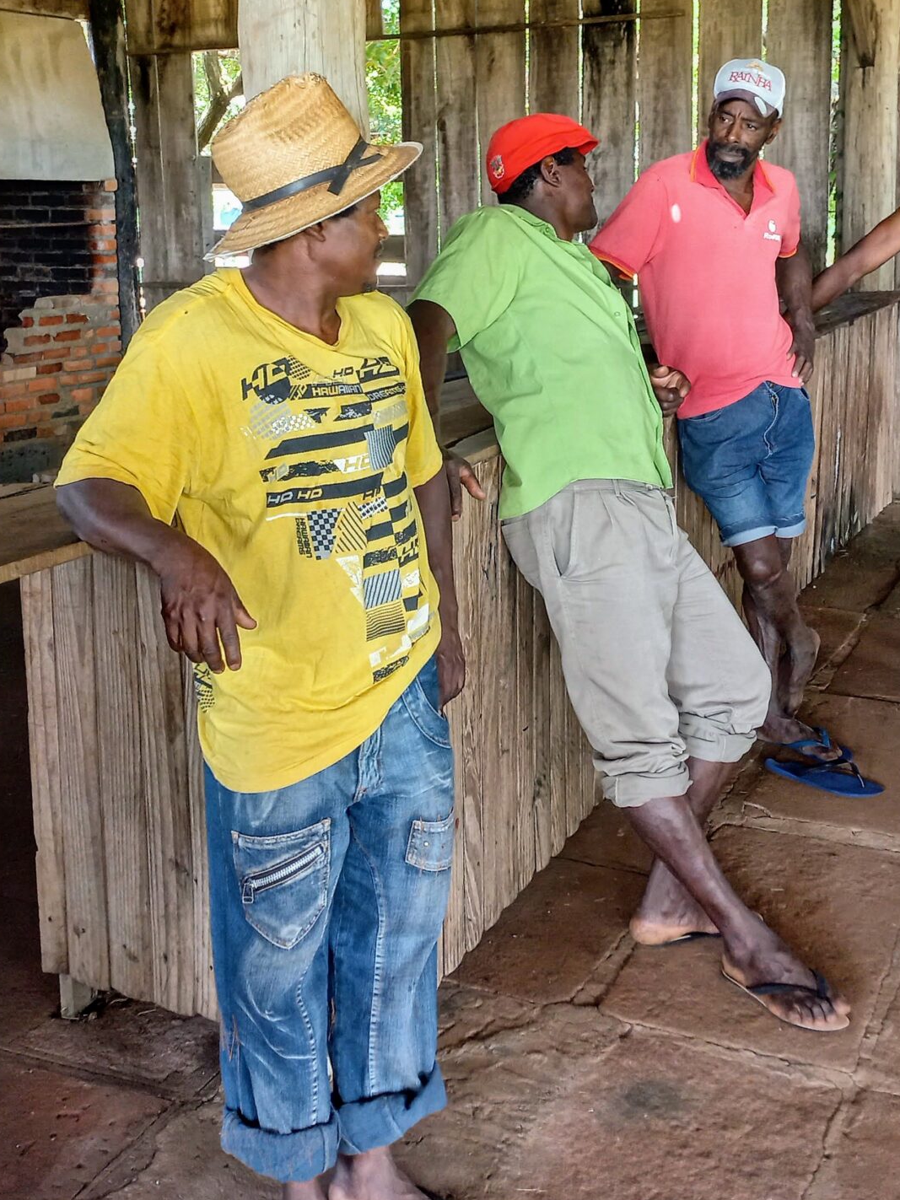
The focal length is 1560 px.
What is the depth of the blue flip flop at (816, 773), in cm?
386.5
